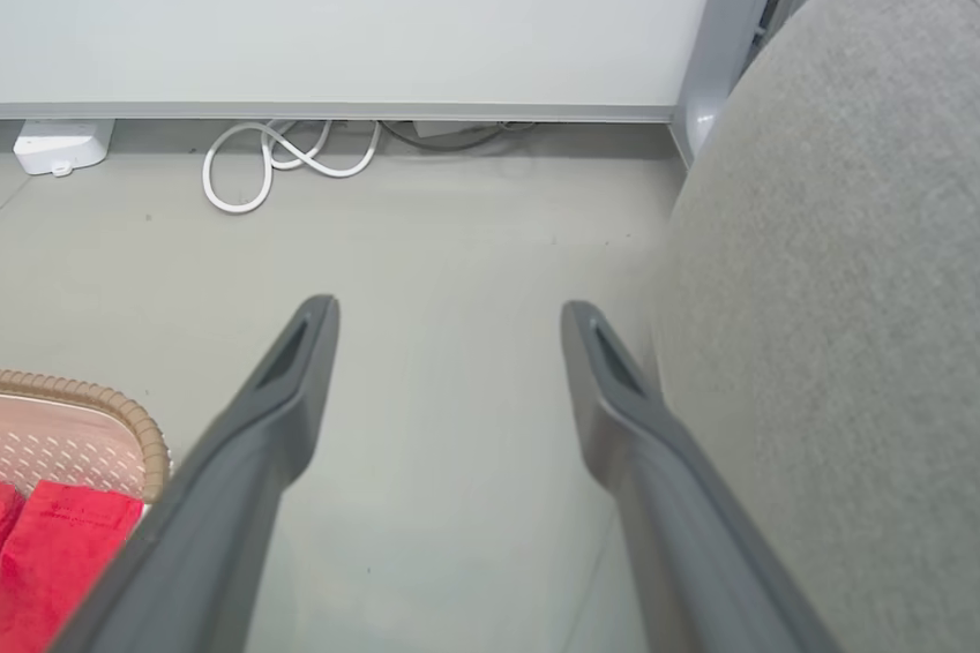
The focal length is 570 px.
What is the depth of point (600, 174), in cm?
62.9
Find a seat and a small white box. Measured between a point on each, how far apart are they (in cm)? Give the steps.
Seat: at (930, 279), depth ≈ 13.7 cm
Small white box: at (59, 145), depth ≈ 64.2 cm
Difference across the image ≈ 59.6 cm
Depth difference = 64.2 - 13.7 = 50.5 cm
Straight-line distance = sqrt(difference across the image^2 + depth difference^2) = sqrt(59.6^2 + 50.5^2) = 78.1 cm
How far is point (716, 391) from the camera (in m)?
0.237
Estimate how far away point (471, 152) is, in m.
0.660
